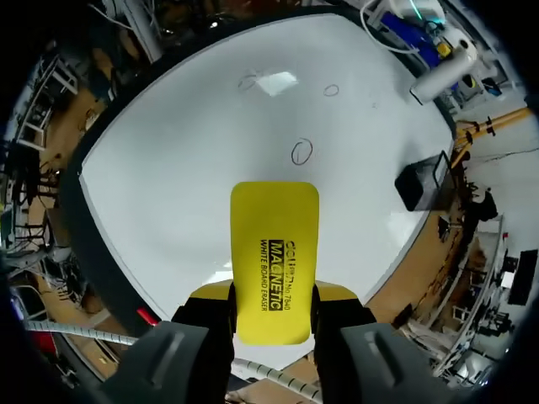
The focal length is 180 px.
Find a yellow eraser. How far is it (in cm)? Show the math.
Location: (274, 215)
Edge pixels: (232, 263), (315, 263)
Apparent span = 315 − 232 = 83 px
True span ≈ 4.6 cm
Distance = focal length × true span / apparent span = 180 × 4.6 / 83 = 10.0 cm
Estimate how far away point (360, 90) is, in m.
0.276
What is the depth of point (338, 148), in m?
0.262
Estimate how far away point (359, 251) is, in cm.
26.0
